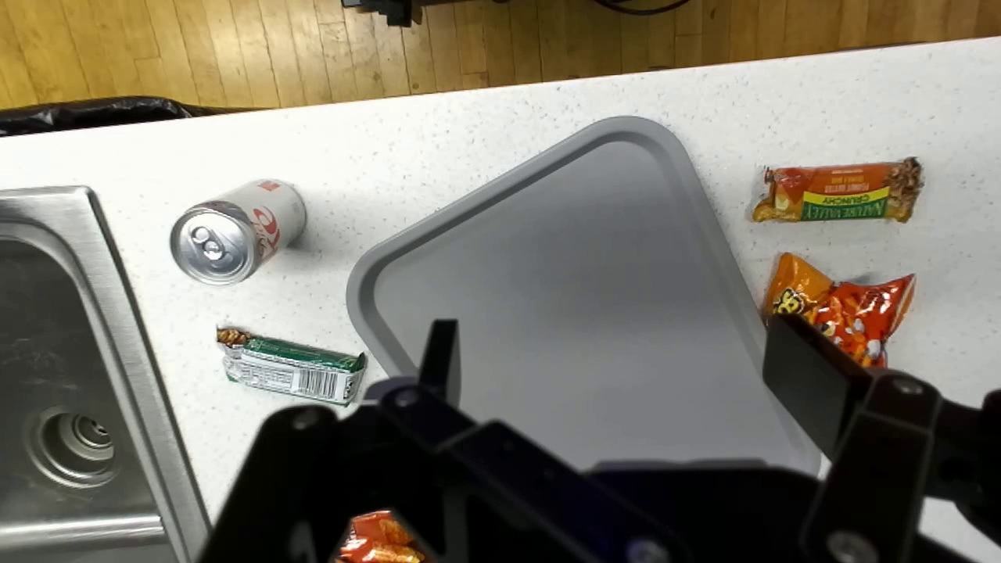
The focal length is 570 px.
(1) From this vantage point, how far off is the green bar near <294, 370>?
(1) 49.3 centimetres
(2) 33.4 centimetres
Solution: 1
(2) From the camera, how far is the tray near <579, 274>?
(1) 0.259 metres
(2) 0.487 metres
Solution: 2
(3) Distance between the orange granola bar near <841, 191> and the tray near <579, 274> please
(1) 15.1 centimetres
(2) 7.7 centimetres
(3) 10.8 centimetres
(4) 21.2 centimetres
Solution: 4
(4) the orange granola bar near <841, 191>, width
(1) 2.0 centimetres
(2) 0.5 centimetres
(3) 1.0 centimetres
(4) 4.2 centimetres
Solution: 4
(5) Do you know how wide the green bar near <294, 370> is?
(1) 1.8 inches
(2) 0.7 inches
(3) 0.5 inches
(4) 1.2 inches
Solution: 1
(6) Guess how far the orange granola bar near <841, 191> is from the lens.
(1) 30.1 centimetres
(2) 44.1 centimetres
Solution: 2
